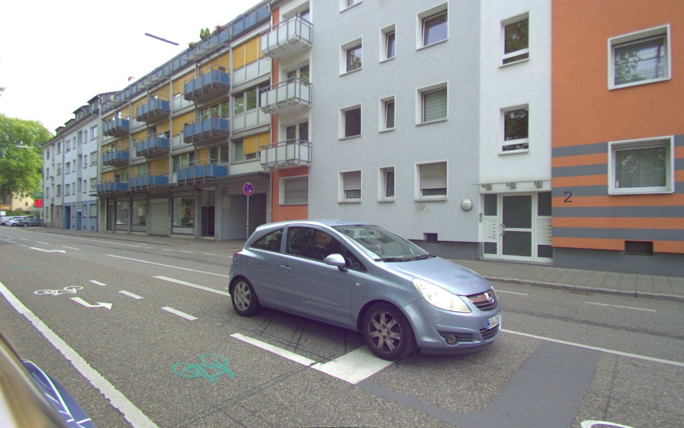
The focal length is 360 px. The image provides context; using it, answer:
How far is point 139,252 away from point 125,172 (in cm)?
2148

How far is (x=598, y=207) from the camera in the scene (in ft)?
31.5

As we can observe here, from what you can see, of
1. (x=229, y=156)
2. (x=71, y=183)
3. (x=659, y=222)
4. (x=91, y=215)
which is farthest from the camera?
(x=71, y=183)

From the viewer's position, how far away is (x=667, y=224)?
342 inches

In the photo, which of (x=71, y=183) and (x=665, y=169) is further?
(x=71, y=183)

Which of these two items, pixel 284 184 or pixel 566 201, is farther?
pixel 284 184

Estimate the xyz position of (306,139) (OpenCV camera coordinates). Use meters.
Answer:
(-1.51, -3.56, 17.83)

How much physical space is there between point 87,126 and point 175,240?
27811mm

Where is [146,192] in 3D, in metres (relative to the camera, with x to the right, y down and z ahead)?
(-15.70, -1.67, 29.38)

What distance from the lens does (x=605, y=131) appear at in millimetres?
9524

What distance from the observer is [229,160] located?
21.6 metres

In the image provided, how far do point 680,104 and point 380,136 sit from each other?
866 centimetres

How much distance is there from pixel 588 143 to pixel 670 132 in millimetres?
1648

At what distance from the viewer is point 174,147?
87.2 feet

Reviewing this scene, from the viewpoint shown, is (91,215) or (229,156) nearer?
(229,156)

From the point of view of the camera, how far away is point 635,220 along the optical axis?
359 inches

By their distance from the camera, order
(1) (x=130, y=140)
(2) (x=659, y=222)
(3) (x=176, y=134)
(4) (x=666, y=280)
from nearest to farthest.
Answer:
(4) (x=666, y=280)
(2) (x=659, y=222)
(3) (x=176, y=134)
(1) (x=130, y=140)

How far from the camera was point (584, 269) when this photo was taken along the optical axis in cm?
963

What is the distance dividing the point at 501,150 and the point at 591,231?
11.2ft

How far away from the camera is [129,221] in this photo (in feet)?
105

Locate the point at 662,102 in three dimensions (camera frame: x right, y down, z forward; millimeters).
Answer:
(8067, -2652, 8809)

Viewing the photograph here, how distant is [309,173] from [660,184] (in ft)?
40.4

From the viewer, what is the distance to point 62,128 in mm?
53659
